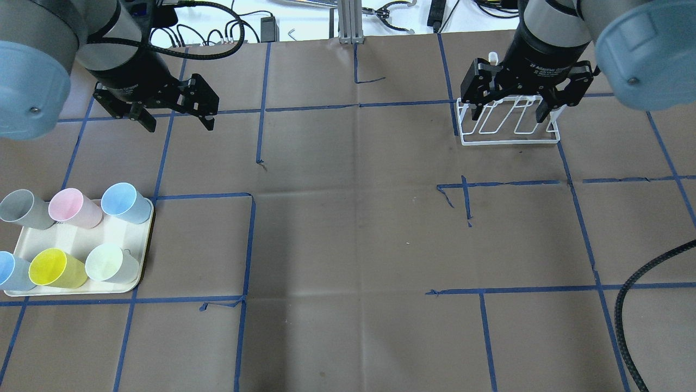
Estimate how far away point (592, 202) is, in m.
0.840
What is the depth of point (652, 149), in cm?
89.1
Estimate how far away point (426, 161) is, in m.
0.903
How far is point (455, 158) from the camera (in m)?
0.905
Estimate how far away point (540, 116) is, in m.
0.543
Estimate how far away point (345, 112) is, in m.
0.979
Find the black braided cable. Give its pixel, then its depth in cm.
(685, 246), 33.5 cm
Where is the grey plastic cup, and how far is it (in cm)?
(19, 207), 85.9 cm
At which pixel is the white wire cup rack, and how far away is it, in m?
(509, 121), 0.937 m
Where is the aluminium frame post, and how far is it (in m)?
(350, 30), 1.029 m
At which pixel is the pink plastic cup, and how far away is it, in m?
(68, 205), 0.860 m
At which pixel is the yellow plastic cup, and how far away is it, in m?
(50, 266), 0.802 m
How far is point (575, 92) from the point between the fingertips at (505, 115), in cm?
9.6
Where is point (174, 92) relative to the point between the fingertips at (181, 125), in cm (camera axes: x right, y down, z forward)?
3.1, -2.5, -9.2
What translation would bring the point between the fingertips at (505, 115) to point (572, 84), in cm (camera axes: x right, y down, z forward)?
4.7, -2.0, -8.7
